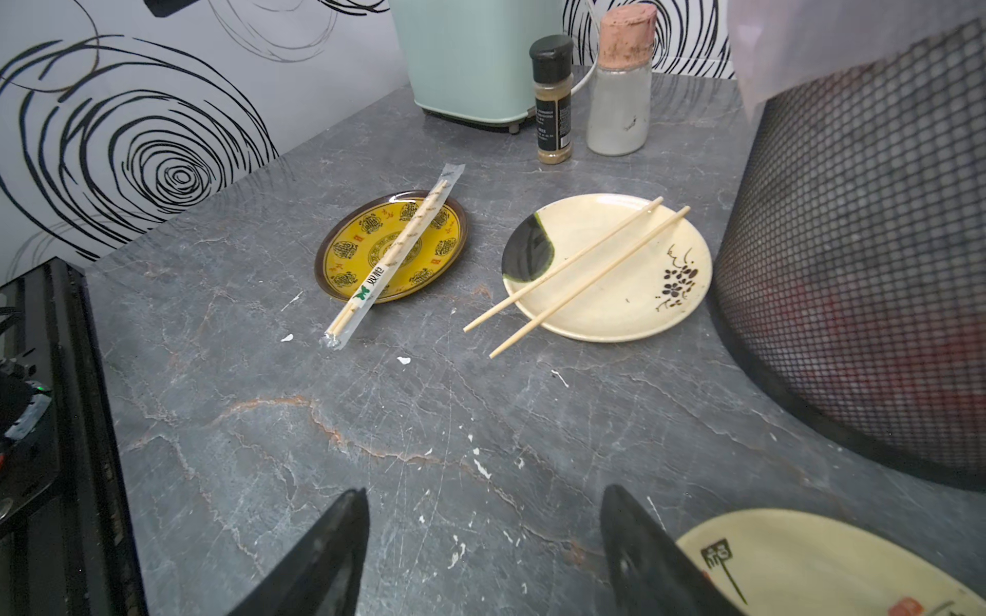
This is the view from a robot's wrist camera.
<question>How far must the fingertips go to be at the yellow plate at (361, 238)?
A) 32 cm
B) 16 cm</question>
<answer>A</answer>
<question>What's the straight-line gap from fingertip to the spice jar at (552, 47)?
A) 74 cm
B) 17 cm
C) 35 cm
D) 156 cm</question>
<answer>C</answer>
